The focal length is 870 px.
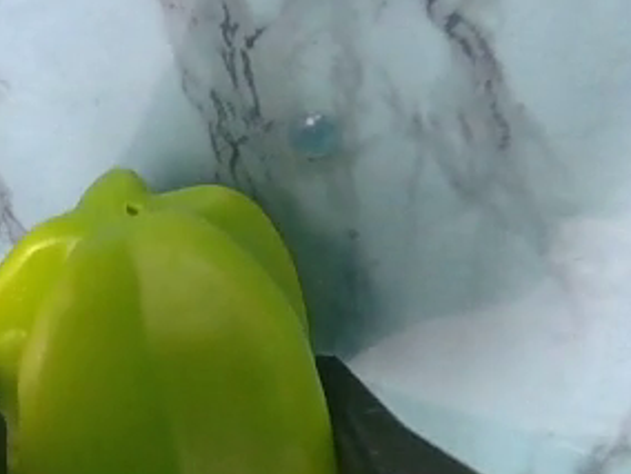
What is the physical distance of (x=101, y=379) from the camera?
0.351ft

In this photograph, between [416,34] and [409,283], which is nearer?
[416,34]

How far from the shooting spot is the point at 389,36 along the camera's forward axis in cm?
12.6

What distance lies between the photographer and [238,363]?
0.359 ft

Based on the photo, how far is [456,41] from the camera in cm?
12.4

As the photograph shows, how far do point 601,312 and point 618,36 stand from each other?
0.147ft

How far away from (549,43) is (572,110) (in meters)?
0.010

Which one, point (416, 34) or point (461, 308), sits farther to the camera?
point (461, 308)

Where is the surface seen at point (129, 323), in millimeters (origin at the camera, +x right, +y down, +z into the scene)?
(-23, 11, 107)

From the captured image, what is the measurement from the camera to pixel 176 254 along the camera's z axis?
10.8 centimetres

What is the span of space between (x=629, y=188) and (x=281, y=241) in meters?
0.051

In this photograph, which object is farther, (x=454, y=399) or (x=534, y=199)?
(x=454, y=399)

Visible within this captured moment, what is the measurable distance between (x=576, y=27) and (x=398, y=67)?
2.4 cm

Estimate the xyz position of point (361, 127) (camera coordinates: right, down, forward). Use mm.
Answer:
(6, -16, 134)

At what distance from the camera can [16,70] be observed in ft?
0.455

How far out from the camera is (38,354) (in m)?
0.107

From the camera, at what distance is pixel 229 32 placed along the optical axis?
0.129 m

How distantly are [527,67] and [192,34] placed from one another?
48 mm

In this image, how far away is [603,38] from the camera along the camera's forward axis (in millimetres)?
121

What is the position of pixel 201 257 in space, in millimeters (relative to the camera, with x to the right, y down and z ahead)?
(-15, 3, 109)

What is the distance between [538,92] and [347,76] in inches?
1.05
